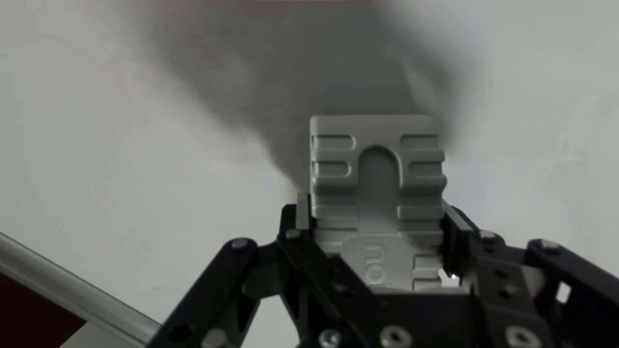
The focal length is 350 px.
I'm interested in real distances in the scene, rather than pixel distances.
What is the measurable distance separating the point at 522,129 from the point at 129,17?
0.210m

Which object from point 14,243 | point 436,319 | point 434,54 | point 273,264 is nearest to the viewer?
point 436,319

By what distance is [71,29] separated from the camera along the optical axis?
18.2cm

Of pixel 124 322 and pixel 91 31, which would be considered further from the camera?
pixel 124 322

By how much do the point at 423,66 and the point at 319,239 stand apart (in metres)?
0.103

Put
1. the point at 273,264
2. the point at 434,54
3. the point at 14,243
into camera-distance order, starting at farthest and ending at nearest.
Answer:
the point at 14,243
the point at 434,54
the point at 273,264

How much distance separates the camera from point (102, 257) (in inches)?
8.86

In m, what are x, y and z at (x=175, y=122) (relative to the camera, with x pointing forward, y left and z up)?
(0.193, 0.073, 0.028)

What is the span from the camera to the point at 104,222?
0.215 m

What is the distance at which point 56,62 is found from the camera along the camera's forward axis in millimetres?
188

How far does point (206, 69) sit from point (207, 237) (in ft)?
0.324

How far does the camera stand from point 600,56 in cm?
17.3

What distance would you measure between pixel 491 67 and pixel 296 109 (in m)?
0.100

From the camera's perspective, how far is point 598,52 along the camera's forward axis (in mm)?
172

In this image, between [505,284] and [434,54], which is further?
[434,54]

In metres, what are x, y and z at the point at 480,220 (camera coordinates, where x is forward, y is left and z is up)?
(0.202, -0.098, -0.027)

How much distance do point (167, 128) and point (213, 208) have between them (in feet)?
0.172

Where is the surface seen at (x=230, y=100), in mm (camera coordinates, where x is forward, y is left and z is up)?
(188, 42, 39)

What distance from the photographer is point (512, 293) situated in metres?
0.088

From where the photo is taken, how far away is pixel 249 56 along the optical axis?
7.11 inches

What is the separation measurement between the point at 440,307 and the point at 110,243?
0.670 feet

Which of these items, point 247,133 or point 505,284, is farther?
point 247,133

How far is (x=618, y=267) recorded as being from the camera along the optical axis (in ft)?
0.682
